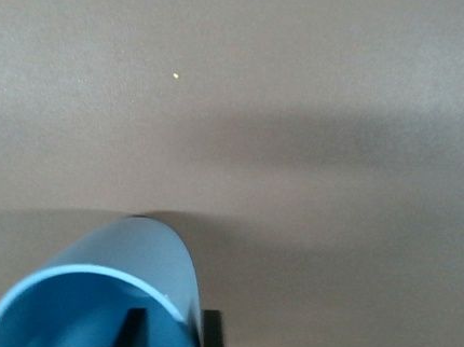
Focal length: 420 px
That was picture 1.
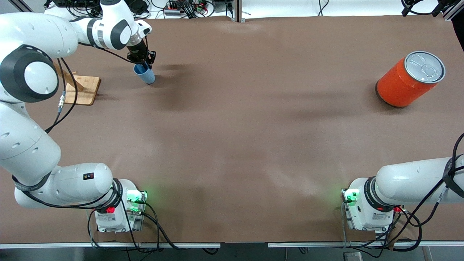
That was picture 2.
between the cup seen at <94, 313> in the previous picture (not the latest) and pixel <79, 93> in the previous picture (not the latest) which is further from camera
Pixel <79, 93> in the previous picture (not the latest)

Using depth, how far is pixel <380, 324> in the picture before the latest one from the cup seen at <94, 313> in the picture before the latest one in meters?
Around 0.173 m

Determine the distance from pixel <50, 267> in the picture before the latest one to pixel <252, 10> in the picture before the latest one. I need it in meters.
Around 0.166 m

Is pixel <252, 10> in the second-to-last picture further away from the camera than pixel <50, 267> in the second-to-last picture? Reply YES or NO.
YES

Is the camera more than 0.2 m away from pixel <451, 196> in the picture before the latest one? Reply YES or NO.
YES

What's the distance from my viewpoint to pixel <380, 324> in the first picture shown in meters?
Around 0.261 m

